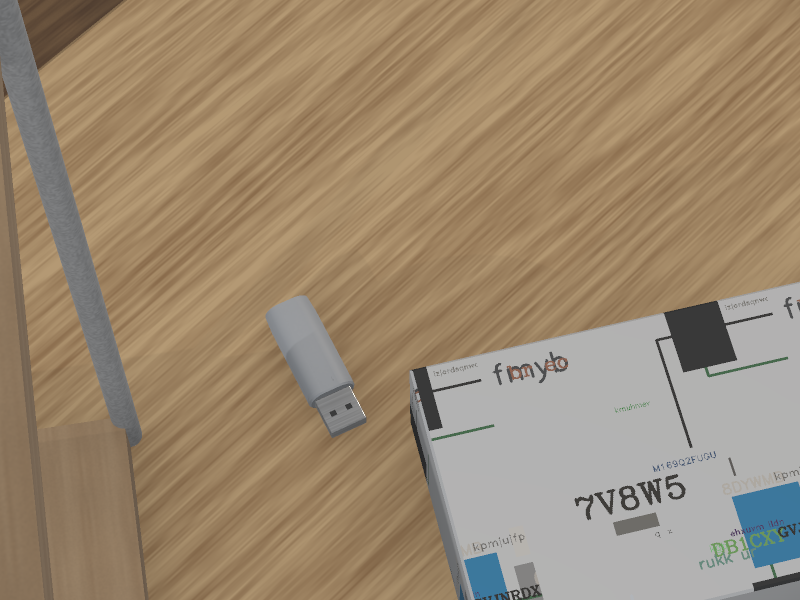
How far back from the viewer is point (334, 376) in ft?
2.33

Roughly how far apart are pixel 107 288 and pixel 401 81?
0.12 meters

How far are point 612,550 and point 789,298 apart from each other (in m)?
0.10

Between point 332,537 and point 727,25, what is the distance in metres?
0.23

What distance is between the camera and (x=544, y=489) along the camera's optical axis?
66.2 cm

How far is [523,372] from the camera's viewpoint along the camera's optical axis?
0.68m

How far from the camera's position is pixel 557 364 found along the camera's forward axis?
0.68m

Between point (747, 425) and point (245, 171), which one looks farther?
point (245, 171)

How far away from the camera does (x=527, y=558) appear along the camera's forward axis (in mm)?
653

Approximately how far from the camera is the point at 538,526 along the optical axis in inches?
25.86

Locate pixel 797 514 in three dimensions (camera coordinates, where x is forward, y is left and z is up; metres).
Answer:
(0.658, -0.114, -0.061)

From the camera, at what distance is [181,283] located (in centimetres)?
73.7

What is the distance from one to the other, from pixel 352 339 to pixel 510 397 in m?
0.07

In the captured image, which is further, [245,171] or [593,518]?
[245,171]

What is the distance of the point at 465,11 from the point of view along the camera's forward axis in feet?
2.56

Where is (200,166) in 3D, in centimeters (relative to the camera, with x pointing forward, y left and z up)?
(75.6, 6.6, 4.4)

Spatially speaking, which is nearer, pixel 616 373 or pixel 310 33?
pixel 616 373

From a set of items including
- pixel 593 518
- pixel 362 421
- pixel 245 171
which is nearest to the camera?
pixel 593 518

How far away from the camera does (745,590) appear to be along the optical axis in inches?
25.51

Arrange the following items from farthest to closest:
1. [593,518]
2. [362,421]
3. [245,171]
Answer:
[245,171] → [362,421] → [593,518]

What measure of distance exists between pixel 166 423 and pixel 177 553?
43mm

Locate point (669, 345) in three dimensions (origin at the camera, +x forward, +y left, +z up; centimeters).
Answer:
(68.1, -8.0, -1.3)

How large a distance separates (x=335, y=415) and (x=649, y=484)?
10.4cm
